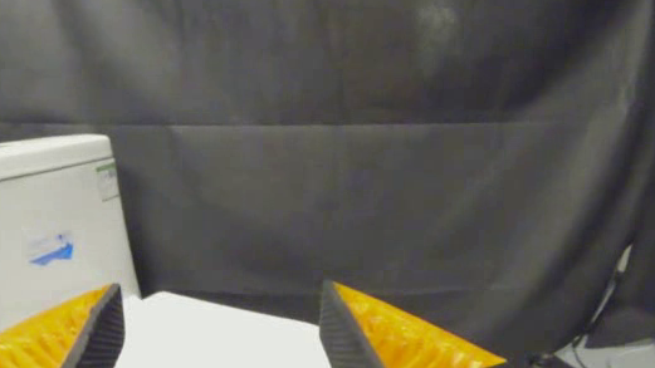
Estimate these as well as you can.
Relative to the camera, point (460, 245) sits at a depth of 748 millimetres.
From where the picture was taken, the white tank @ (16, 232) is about 391 millimetres away.
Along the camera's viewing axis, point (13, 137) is 686 millimetres out.
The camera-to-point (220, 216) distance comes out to 735 millimetres.
